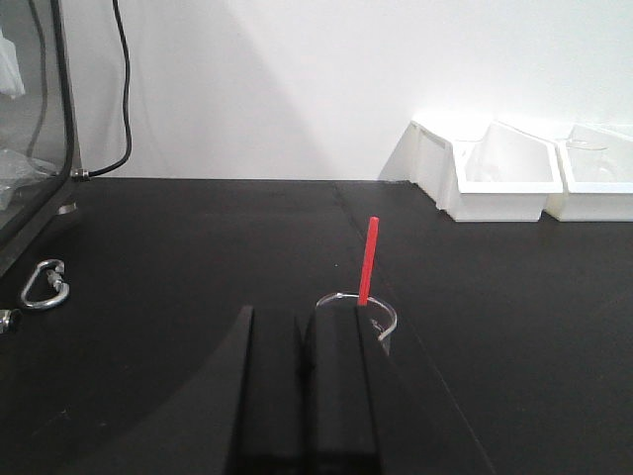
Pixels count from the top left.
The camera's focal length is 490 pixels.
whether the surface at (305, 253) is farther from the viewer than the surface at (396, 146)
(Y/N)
N
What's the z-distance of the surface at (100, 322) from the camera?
About 0.441 m
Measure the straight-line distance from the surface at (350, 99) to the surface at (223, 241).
About 0.371 m
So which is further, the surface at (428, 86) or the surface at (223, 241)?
The surface at (428, 86)
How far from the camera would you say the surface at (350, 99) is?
About 0.840 m
